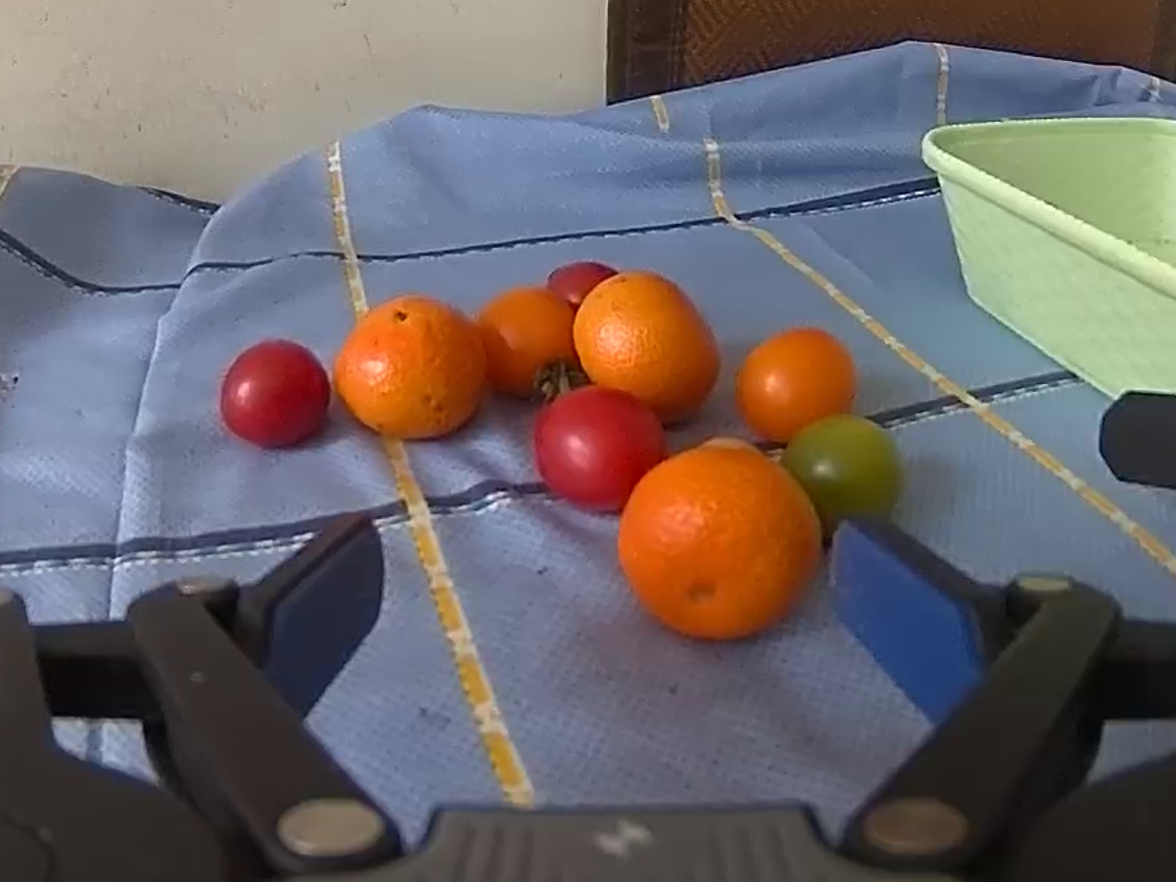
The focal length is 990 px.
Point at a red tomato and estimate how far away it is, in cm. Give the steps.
Position in the image: (593, 441)
Opposite edges: (552, 492), (633, 398)
Size in pixels = √((633 - 552)² + (492 - 398)²) = 124 px
True size ≈ 2.8 cm
Depth = focal length · true size / size in pixels = 990 · 2.8 / 124 = 22.4 cm
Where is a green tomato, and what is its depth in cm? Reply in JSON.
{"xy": [844, 458], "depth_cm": 20.4}
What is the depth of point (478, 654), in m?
0.18
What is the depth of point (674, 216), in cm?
39.7
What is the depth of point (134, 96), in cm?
39.7
